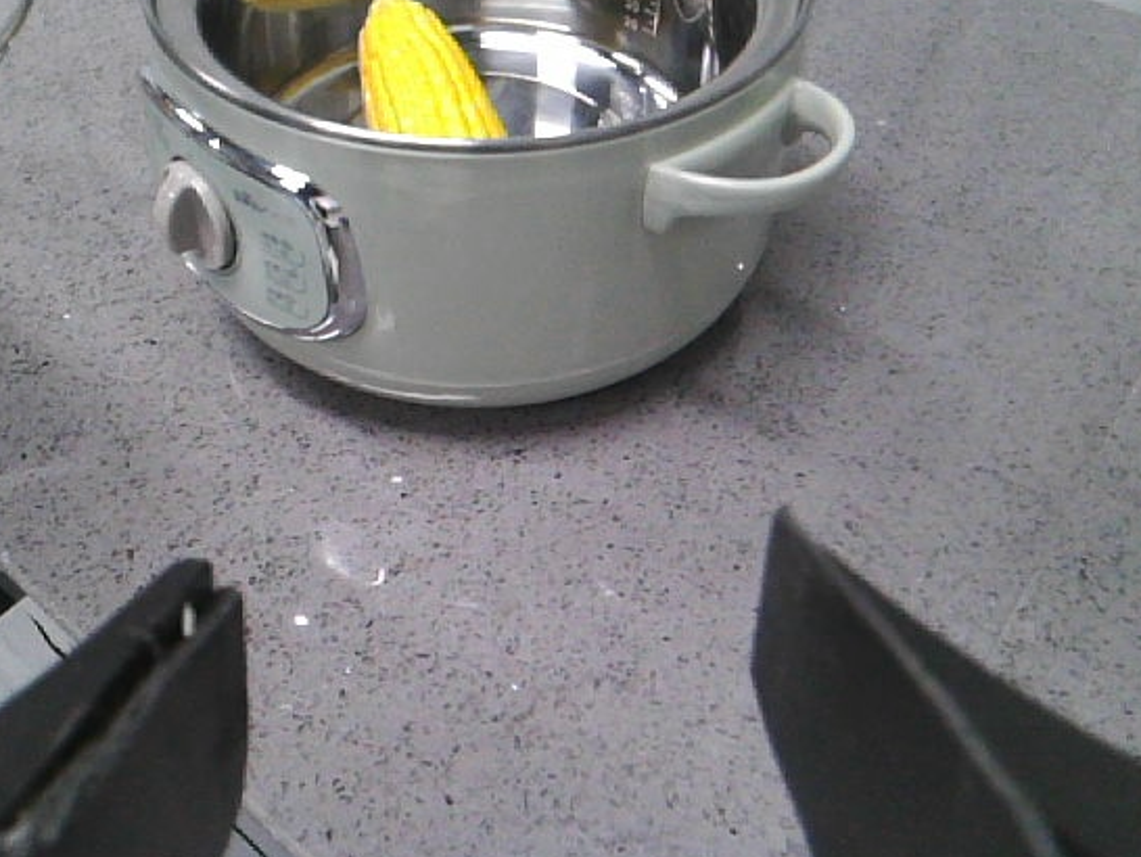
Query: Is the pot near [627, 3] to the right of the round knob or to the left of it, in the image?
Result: right
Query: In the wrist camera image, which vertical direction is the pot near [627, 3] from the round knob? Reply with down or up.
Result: up
